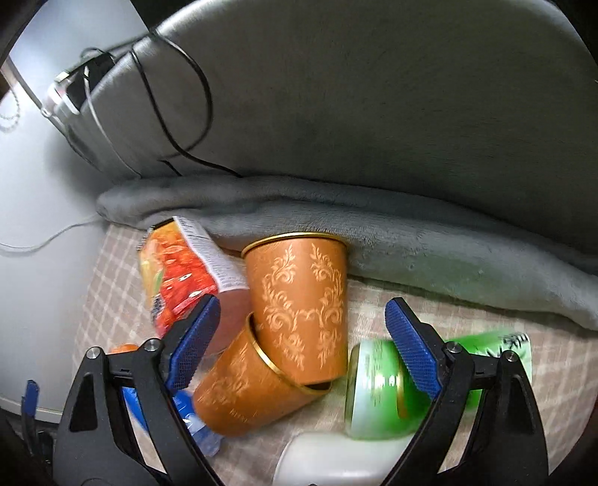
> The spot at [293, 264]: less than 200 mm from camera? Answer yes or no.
Yes
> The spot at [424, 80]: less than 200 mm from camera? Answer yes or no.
Yes
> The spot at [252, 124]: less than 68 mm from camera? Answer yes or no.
No
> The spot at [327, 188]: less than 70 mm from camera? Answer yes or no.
No
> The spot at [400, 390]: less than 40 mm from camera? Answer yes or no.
No
